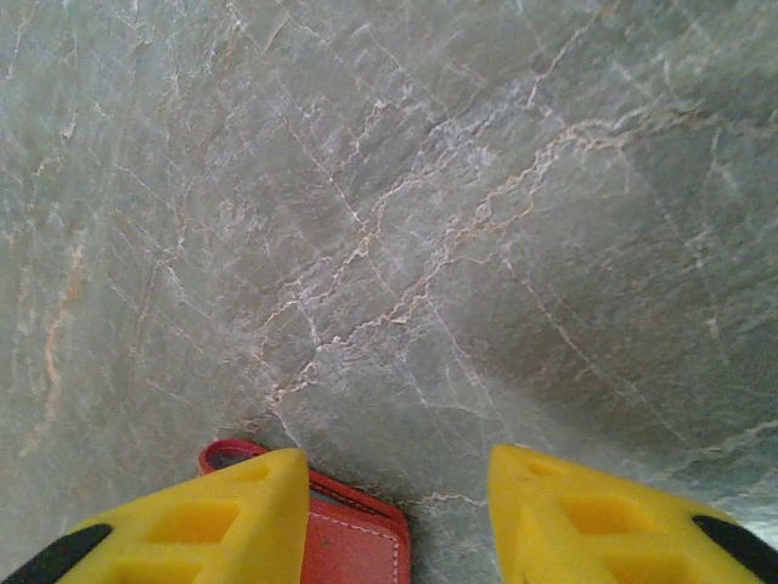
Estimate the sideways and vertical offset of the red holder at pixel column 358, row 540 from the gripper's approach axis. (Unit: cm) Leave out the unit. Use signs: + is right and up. [-1.0, -4.6]
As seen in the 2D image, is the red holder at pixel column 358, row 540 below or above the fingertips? below
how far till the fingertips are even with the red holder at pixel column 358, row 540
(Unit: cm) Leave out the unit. 1.7
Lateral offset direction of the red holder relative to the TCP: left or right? left
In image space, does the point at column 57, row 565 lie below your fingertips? yes
